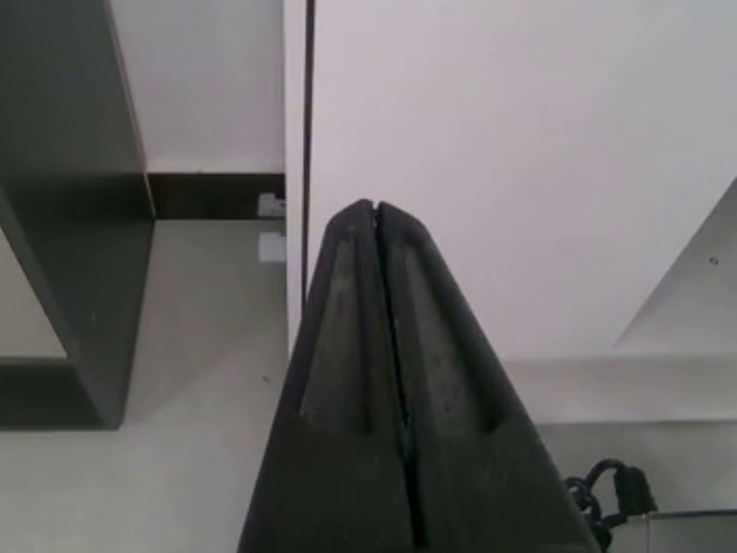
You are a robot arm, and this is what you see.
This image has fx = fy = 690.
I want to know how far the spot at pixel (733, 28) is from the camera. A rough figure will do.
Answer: 28 cm
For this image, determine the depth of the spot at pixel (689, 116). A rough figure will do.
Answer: 32 cm
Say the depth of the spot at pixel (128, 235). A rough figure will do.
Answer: 58 cm
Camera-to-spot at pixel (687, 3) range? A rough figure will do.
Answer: 27 cm
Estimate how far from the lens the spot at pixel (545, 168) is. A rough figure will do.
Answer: 34 cm
